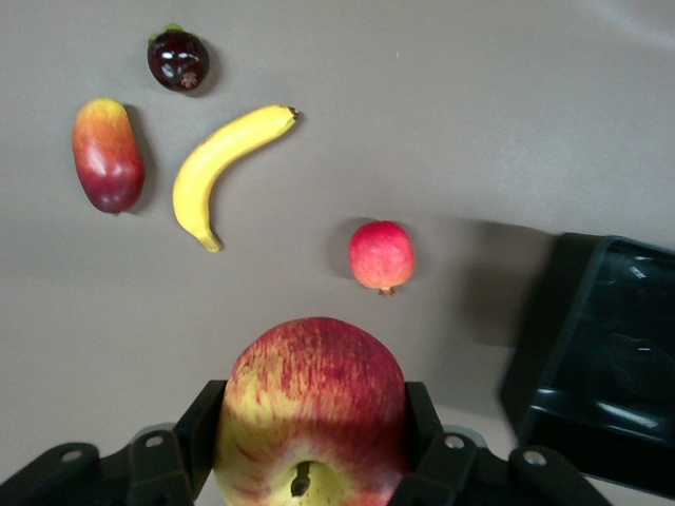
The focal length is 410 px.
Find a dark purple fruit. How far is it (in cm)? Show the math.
Position in the image: (176, 53)
Edge pixels: (157, 80), (198, 38)
Span in the image = sqrt((198 - 157)^2 + (80 - 38)^2) = 59 px
True span ≈ 6.0 cm
Depth = focal length * true span / span in the image = 410 * 6.0 / 59 = 41.7 cm
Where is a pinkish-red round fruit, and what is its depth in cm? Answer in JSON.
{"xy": [381, 247], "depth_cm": 43.7}
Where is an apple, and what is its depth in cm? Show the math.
Position in the image: (312, 419)
Edge pixels: (222, 411), (405, 411)
Span in the image = 405 - 222 = 183 px
True span ≈ 6.2 cm
Depth = focal length * true span / span in the image = 410 * 6.2 / 183 = 13.9 cm
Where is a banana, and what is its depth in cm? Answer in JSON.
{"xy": [266, 123], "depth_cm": 43.9}
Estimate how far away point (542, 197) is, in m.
0.499
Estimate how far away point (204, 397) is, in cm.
13.9
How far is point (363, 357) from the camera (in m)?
0.143
